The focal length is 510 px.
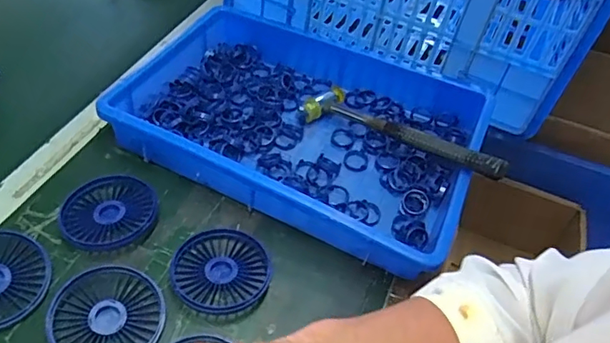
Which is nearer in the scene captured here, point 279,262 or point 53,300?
point 53,300

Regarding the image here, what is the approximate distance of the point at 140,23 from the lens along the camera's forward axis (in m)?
0.857

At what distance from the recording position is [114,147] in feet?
1.808

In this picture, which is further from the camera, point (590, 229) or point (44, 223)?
point (590, 229)

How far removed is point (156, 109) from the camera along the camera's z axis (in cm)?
56.4

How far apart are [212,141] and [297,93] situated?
13.6 centimetres

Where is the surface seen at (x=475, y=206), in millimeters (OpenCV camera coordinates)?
(319, 65, 970)

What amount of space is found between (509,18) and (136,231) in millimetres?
440

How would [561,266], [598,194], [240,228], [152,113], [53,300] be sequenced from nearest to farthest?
1. [561,266]
2. [53,300]
3. [240,228]
4. [152,113]
5. [598,194]

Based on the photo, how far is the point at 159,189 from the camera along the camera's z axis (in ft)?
1.711

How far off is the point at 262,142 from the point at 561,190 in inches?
23.21

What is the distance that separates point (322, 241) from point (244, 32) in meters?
0.303

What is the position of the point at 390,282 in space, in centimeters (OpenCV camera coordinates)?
(7.9, 10.4, 48.4)

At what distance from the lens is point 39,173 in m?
0.524

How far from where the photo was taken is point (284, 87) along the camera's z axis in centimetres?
61.9

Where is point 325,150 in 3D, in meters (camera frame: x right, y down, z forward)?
(0.022, -0.023, 0.569)

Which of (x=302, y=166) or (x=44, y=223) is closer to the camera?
(x=44, y=223)

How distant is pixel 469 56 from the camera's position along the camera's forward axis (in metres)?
0.598

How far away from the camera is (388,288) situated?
482mm

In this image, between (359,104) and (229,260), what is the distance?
258mm

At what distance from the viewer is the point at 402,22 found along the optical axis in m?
0.606

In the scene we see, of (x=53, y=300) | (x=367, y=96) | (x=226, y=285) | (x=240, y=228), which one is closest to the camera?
(x=53, y=300)

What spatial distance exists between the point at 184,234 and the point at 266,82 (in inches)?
8.89
